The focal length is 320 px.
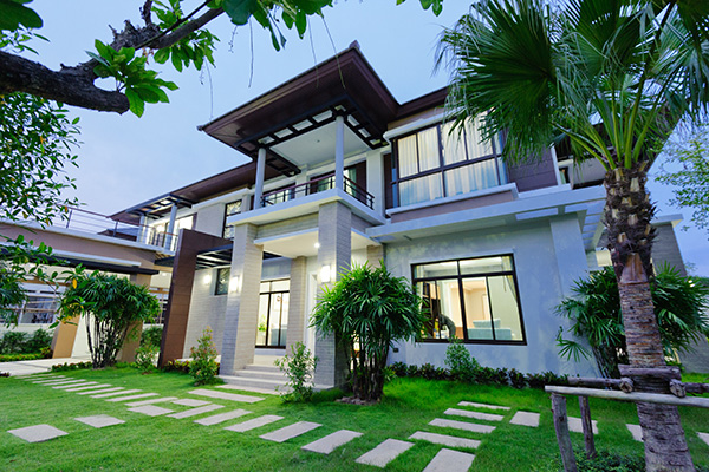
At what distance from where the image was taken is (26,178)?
179 cm

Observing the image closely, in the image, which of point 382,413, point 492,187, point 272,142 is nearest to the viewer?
point 382,413

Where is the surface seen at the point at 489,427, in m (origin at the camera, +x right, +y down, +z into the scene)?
(1.66, 2.35, 3.86)

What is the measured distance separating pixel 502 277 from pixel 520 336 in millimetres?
1229

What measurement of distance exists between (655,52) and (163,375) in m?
10.2

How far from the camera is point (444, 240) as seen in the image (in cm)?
753

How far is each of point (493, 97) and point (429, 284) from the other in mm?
5220

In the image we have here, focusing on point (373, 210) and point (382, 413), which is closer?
point (382, 413)

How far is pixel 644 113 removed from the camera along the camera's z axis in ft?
10.5

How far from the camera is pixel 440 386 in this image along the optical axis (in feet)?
19.7

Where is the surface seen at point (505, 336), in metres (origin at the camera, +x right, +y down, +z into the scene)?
(3.10, 2.08, 6.48)

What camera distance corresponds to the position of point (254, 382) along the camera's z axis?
21.3ft

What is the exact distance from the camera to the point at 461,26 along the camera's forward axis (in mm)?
2842

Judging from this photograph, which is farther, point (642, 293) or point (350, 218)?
point (350, 218)

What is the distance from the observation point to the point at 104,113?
4.26 ft

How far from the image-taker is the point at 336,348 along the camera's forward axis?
233 inches

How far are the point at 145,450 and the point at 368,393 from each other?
3.20 metres

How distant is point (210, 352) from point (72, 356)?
8.57m

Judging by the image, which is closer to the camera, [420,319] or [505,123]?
[505,123]

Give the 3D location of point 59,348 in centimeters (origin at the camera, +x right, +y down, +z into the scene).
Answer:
(-1039, 398, 1111)

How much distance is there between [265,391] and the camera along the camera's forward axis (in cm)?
614

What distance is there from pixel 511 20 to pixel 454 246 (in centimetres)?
534

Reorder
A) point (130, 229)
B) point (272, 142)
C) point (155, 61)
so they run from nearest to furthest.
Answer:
1. point (155, 61)
2. point (272, 142)
3. point (130, 229)
